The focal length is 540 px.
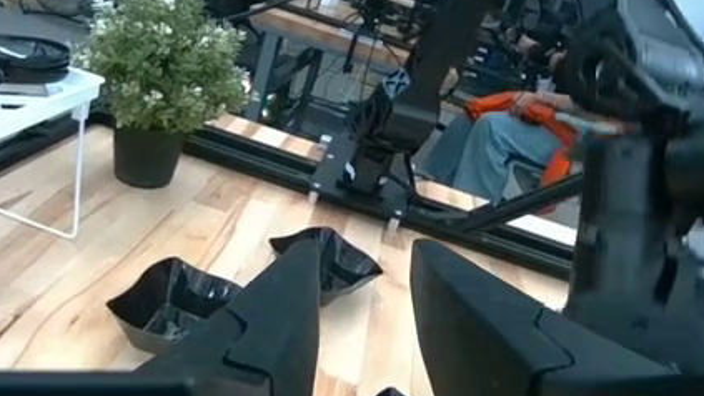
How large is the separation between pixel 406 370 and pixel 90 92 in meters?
0.336

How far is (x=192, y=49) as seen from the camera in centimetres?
51.7

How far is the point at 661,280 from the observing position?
0.271 meters

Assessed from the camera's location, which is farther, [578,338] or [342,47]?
[342,47]

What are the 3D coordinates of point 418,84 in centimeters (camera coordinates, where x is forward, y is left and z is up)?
(58.6, -7.1, 12.4)

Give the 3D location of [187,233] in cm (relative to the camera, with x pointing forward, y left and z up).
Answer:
(52.8, 16.4, -3.5)

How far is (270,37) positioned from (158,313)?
1660 mm

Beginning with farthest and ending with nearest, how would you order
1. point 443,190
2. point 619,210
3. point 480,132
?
point 480,132, point 443,190, point 619,210

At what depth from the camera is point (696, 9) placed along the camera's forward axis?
11.762 ft

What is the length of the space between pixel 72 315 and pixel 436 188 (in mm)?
520

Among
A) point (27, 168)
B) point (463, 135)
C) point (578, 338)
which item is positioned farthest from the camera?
point (463, 135)

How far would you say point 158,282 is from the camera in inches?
16.56

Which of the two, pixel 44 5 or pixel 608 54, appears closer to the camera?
pixel 608 54

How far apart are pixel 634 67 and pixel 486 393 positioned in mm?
274

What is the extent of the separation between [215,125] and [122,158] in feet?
0.737

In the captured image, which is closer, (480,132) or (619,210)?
(619,210)

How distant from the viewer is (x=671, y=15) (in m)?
0.319

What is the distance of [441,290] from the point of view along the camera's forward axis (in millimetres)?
87

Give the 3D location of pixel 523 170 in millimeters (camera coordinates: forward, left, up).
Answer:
(2083, -647, 106)

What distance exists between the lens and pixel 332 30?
69.18 inches

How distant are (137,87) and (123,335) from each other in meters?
0.232

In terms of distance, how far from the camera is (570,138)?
6.457ft

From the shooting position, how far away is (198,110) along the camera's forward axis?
1.696 feet
